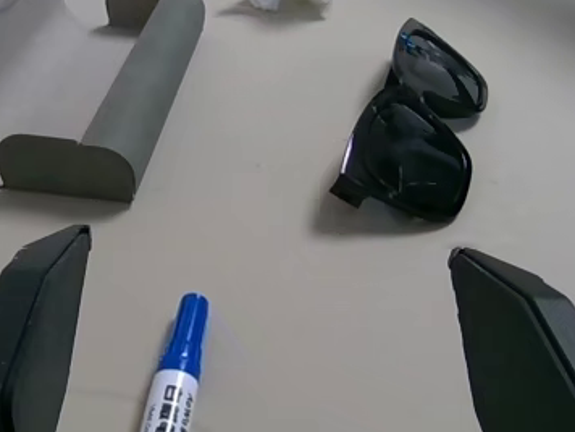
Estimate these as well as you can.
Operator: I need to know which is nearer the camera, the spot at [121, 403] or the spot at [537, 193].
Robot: the spot at [121, 403]
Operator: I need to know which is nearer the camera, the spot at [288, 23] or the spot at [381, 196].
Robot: the spot at [381, 196]
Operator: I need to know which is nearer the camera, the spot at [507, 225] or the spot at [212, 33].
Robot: the spot at [507, 225]
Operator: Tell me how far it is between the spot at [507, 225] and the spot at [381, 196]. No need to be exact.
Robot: about 0.06 m
